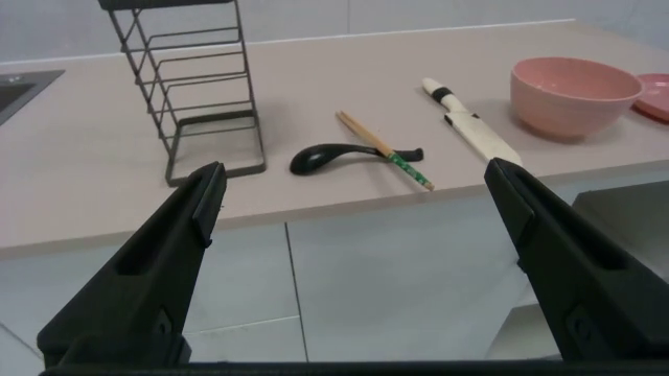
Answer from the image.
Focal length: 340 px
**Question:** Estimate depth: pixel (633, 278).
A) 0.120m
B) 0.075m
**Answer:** B

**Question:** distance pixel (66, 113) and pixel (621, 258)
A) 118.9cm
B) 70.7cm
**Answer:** B

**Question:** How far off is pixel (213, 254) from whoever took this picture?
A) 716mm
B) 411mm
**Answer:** B

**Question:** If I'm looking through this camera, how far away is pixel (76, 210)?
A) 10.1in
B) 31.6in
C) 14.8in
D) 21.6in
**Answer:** C

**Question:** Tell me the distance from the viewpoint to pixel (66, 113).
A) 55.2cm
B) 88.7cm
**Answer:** A

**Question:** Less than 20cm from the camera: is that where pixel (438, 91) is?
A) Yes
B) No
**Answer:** B

